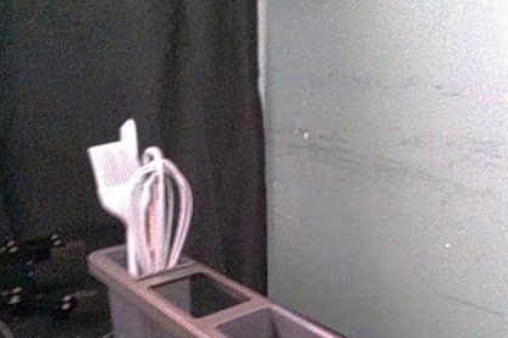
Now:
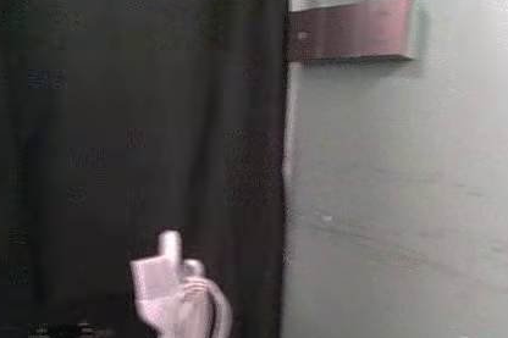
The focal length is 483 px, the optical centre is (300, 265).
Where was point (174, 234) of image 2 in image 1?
[132, 124]
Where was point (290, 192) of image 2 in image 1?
[265, 111]
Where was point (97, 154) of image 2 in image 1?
[58, 75]
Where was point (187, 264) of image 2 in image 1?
[147, 152]
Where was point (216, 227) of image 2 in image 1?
[192, 152]
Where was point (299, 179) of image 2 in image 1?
[274, 97]
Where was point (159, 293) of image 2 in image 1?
[119, 179]
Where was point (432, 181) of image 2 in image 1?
[410, 84]
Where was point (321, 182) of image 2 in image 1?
[297, 97]
